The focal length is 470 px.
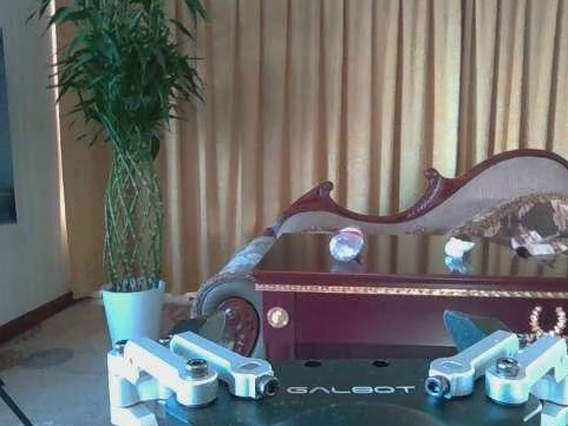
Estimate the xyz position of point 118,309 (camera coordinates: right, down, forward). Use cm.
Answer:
(-85.0, 50.0, 245.6)

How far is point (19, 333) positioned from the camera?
279.4 centimetres

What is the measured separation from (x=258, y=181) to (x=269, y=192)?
0.365ft

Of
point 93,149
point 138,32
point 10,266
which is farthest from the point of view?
point 93,149

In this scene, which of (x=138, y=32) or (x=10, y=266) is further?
(x=10, y=266)

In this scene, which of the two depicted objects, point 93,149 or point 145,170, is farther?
point 93,149

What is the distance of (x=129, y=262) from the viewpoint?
2.558m

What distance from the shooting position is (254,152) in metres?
3.114

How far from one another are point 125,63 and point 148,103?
21.2 centimetres

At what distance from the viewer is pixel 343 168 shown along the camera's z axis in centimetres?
305.8

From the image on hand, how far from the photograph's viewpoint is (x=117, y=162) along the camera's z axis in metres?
2.461

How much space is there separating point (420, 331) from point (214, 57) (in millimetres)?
2580

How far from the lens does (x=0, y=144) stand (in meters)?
2.347

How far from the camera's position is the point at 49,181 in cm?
311.8

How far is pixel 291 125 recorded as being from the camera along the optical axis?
3064 mm

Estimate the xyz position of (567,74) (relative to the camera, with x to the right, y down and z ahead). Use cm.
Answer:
(180.3, -88.1, 283.8)

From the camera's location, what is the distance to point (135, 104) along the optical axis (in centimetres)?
234.4

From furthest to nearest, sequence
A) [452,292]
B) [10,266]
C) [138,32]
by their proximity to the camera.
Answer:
[10,266] → [138,32] → [452,292]

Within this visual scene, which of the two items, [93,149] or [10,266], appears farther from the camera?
[93,149]

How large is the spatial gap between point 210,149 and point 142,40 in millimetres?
929

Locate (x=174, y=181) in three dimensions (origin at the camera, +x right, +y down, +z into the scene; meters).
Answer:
(-0.735, -0.216, 3.189)

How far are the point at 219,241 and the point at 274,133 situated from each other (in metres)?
0.820

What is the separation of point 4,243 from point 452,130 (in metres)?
2.747
